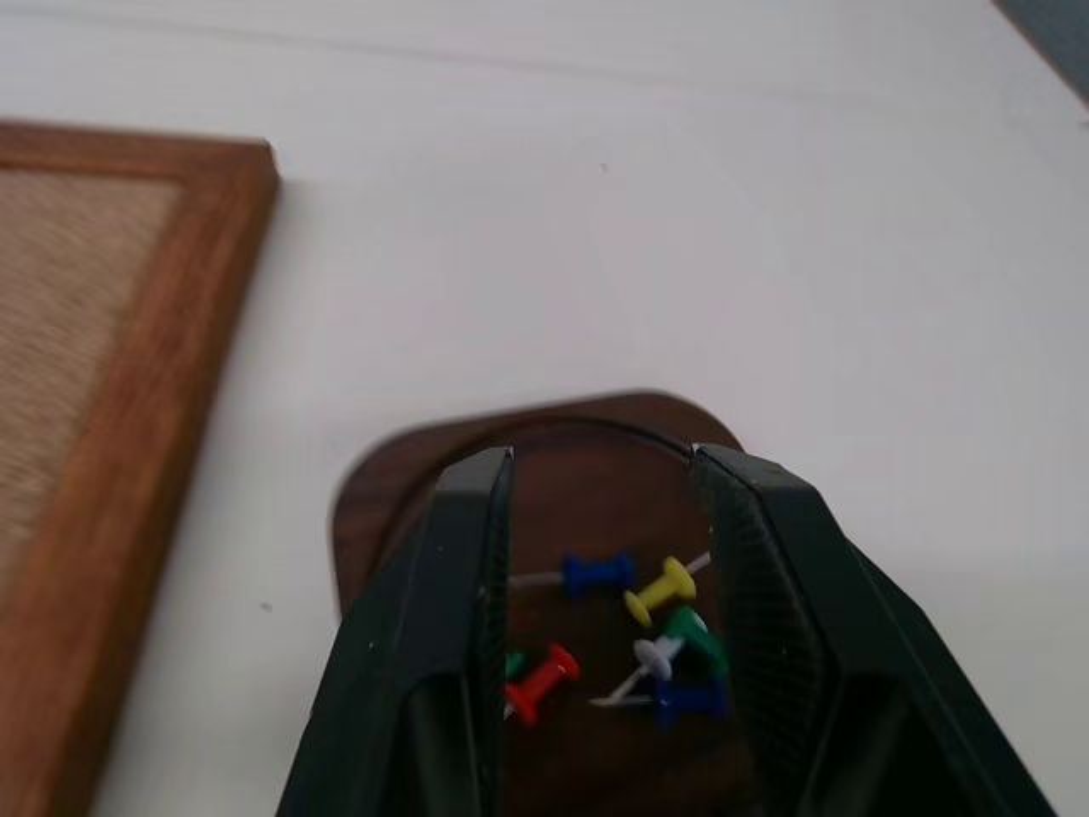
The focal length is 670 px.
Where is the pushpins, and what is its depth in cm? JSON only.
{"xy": [655, 594], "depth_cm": 13.2}
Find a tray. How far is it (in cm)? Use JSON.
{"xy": [368, 513], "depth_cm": 12.6}
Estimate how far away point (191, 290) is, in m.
0.16
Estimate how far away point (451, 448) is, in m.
0.14
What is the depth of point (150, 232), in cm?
16.8
